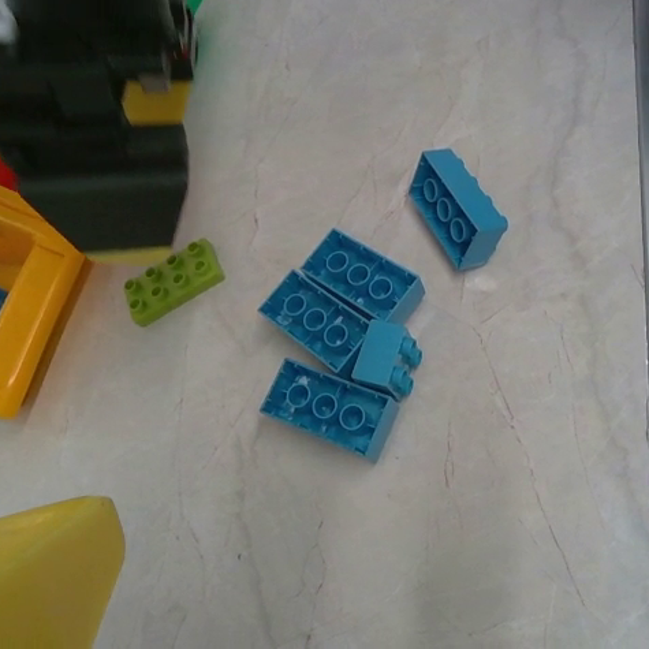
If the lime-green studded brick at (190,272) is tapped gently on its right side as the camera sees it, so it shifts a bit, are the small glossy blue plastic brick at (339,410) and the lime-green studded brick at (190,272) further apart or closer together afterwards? further apart
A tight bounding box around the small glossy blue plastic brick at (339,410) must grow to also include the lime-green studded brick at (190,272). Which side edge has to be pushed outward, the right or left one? left
